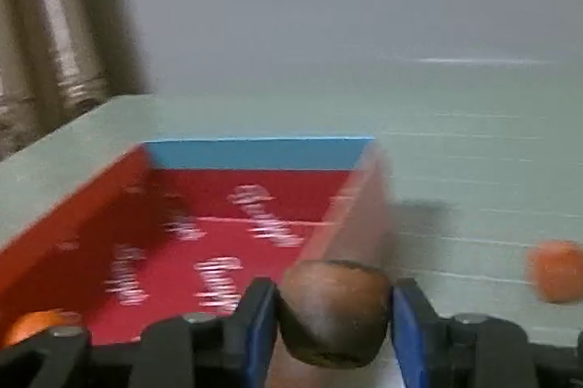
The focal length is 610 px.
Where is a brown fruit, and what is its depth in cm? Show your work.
Pixel: (333, 314)
Edge pixels: (329, 367), (337, 260)
Size in the image = √((337 − 329)² + (367 − 260)²) = 107 px
Actual size ≈ 2.4 cm
Depth = focal length × actual size / size in the image = 610 × 2.4 / 107 = 13.7 cm
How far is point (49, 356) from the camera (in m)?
0.080
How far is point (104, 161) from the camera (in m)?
0.548
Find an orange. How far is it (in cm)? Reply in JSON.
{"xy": [560, 269], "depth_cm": 26.1}
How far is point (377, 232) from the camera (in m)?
0.330
